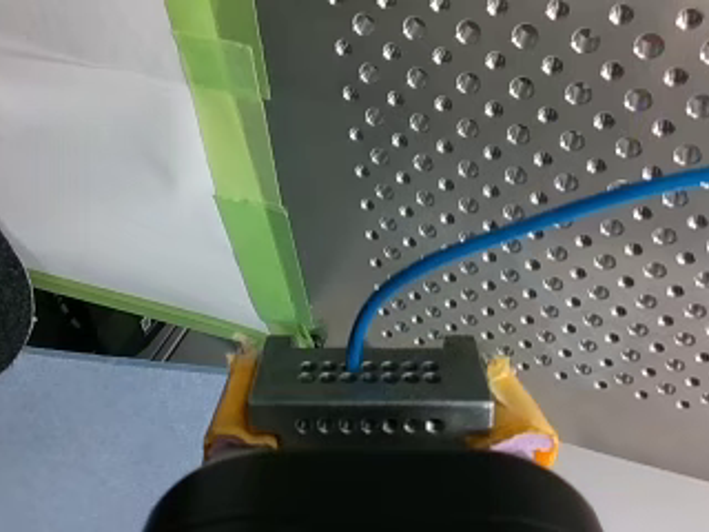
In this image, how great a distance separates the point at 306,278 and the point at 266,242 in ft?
0.106

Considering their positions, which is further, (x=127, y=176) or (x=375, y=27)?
(x=127, y=176)

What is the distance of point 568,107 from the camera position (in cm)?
24.6

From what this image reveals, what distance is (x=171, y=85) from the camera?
1.043 ft

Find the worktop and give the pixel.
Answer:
(661, 165)

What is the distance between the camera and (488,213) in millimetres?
296

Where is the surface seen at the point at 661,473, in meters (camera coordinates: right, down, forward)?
(0.181, 0.122, 0.391)

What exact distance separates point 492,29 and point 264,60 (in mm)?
99

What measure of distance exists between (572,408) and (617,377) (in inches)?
1.64

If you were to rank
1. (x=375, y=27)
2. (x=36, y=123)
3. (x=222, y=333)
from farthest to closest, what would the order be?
(x=222, y=333) → (x=36, y=123) → (x=375, y=27)

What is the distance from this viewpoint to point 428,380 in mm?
117

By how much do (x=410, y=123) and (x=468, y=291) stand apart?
10.4cm

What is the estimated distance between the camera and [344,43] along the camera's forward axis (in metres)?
0.263

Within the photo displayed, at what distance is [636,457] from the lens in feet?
1.270

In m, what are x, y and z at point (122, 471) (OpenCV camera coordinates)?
(-0.199, 0.176, 0.571)

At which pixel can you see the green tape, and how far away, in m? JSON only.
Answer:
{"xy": [251, 187], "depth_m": 0.345}

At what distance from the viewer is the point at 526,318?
34.0cm

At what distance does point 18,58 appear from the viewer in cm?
36.0

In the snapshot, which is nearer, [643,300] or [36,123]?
[643,300]

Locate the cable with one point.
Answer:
(550, 218)
